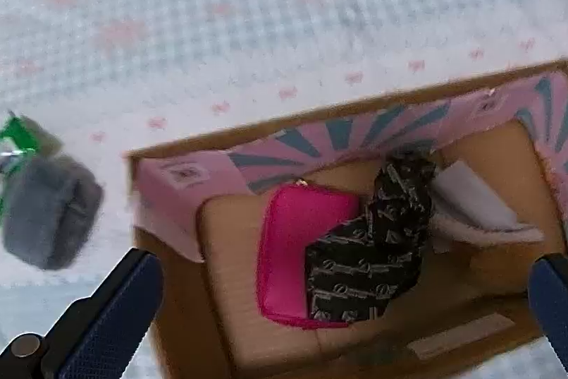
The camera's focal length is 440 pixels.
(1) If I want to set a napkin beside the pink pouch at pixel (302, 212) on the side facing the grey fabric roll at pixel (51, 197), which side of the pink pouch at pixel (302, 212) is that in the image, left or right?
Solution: left
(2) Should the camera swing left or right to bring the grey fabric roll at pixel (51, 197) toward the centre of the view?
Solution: left
